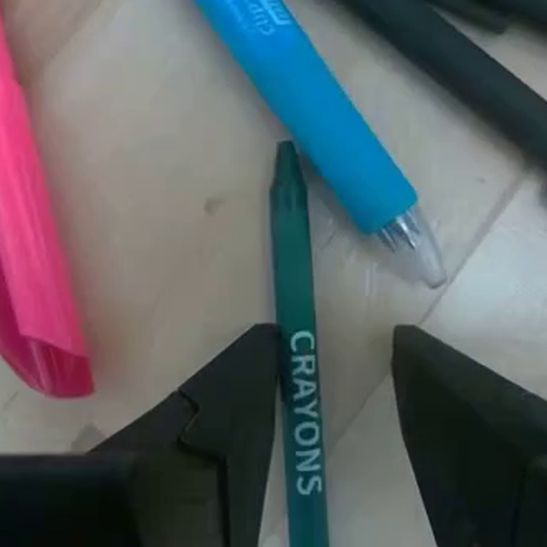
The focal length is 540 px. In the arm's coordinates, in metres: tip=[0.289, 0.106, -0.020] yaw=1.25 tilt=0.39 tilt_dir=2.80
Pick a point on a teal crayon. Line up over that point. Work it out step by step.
Teal crayon: at (294, 306)
Spot straight below the gripper: (335, 345)
Error right in the picture ≈ -0.009 m
Error up in the picture ≈ 0.009 m
Picture right, in the arm's axes = (cos(yaw), sin(yaw)) = (cos(1.25), sin(1.25)) = (0.315, 0.949)
Picture up, in the arm's axes = (-sin(yaw), cos(yaw)) = (-0.949, 0.315)
Move = error right × picture right + error up × picture up = -0.009 × (0.315, 0.949) + 0.009 × (-0.949, 0.315) = (-0.011, -0.006) m
Goal = tip + move = (0.289, 0.106) + (-0.011, -0.006) = (0.278, 0.100) m
Length of the move = √((-0.011)² + (-0.006)²) = 0.013 m
Lined up before moving (within 0.02 m)? 0.013 < 0.02, so yes
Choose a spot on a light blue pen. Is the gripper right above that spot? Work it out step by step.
Light blue pen: at (291, 68)
Spot straight below the gripper: (335, 345)
Error right in the picture ≈ -0.009 m
Error up in the picture ≈ 0.051 m
Picture right, in the arm's axes = (cos(yaw), sin(yaw)) = (cos(1.25), sin(1.25)) = (0.315, 0.949)
Picture up, in the arm's axes = (-sin(yaw), cos(yaw)) = (-0.949, 0.315)
Move = error right × picture right + error up × picture up = -0.009 × (0.315, 0.949) + 0.051 × (-0.949, 0.315) = (-0.051, 0.008) m
Goal = tip + move = (0.289, 0.106) + (-0.051, 0.008) = (0.238, 0.114) m
Length of the move = √((-0.051)² + 0.008²) = 0.052 m
Lined up (within 0.02 m)? 0.052 ≥ 0.02, so no
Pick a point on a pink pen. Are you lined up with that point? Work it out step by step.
Pink pen: at (4, 200)
Spot straight below the gripper: (335, 345)
Error right in the picture ≈ -0.061 m
Error up in the picture ≈ 0.027 m
Picture right, in the arm's axes = (cos(yaw), sin(yaw)) = (cos(1.25), sin(1.25)) = (0.315, 0.949)
Picture up, in the arm's axes = (-sin(yaw), cos(yaw)) = (-0.949, 0.315)
Move = error right × picture right + error up × picture up = -0.061 × (0.315, 0.949) + 0.027 × (-0.949, 0.315) = (-0.045, -0.049) m
Goal = tip + move = (0.289, 0.106) + (-0.045, -0.049) = (0.244, 0.057) m
Length of the move = √((-0.045)² + (-0.049)²) = 0.067 m
Lined up (within 0.02 m)? 0.067 ≥ 0.02, so no
